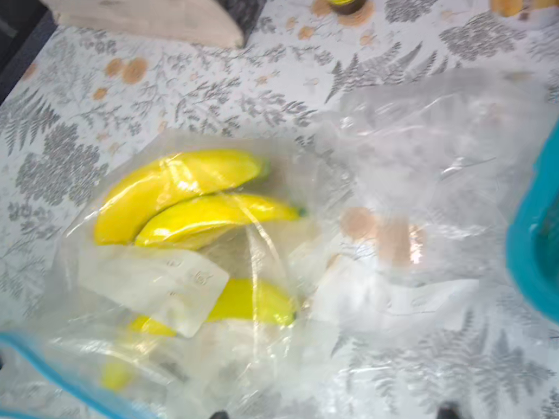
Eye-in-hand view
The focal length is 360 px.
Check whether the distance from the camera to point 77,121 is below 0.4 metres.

nope

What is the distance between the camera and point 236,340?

0.327 metres

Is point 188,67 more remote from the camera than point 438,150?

yep

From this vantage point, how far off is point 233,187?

0.316 metres

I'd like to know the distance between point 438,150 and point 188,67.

0.324 metres

